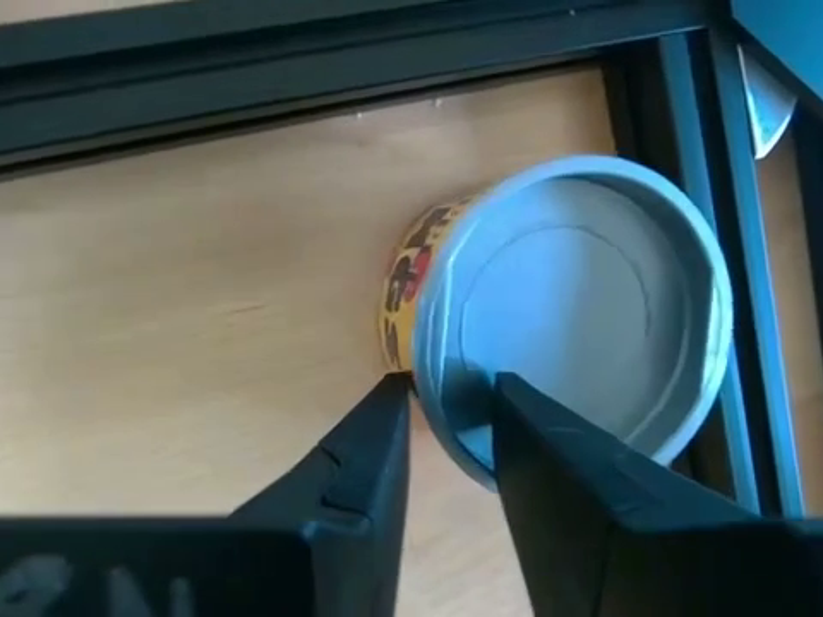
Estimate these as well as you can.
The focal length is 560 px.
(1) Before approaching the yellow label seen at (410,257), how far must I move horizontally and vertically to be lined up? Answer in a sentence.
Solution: The alignment correction needed for the yellow label seen at (410,257) in the gripper's own frame is 0.8 centimetres left and 2.6 centimetres up.
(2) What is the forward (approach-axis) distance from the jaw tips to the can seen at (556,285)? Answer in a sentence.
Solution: The along-axis distance from the fingertips to the can seen at (556,285) works out to 0.7 centimetres.
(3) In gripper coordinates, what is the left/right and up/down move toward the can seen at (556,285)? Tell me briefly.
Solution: Go 2.0 centimetres right and 2.2 centimetres up.
